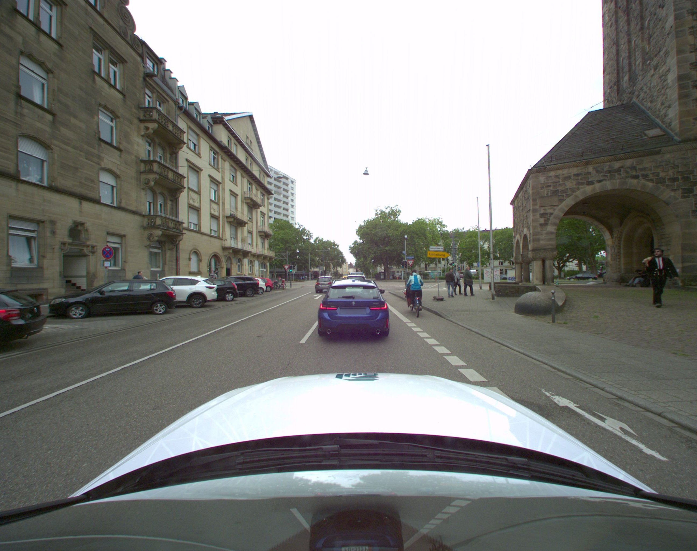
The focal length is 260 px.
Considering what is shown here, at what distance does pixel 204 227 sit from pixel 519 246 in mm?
27289

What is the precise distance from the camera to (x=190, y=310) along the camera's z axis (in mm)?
12809

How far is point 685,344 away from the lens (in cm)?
505

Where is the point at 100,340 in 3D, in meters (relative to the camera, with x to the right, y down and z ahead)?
(-6.72, 1.75, 6.94)

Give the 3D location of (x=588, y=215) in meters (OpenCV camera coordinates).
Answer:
(15.75, -3.86, 17.47)

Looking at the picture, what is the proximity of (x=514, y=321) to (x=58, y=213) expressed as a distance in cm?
2022

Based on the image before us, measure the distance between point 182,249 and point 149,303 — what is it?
12.5 meters

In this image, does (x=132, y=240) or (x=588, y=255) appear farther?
(x=588, y=255)

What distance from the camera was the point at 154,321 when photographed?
9868mm

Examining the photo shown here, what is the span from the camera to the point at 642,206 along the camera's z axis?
43.9 ft

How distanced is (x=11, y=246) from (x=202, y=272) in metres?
13.6

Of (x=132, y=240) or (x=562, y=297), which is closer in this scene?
(x=562, y=297)

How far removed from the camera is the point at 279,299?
1876 cm

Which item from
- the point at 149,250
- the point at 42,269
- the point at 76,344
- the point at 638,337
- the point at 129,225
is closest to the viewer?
the point at 638,337

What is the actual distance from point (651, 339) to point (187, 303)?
55.8ft

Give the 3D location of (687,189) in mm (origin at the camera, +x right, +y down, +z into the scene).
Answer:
(14555, -3634, 11355)

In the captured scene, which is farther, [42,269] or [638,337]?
[42,269]

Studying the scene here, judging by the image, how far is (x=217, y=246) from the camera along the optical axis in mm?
27466

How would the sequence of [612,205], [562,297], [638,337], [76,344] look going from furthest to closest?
[612,205]
[562,297]
[76,344]
[638,337]

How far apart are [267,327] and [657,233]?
18.6 metres

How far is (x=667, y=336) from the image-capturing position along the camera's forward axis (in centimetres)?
558

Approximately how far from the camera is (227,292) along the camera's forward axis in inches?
688

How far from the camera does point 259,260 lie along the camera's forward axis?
3968 centimetres
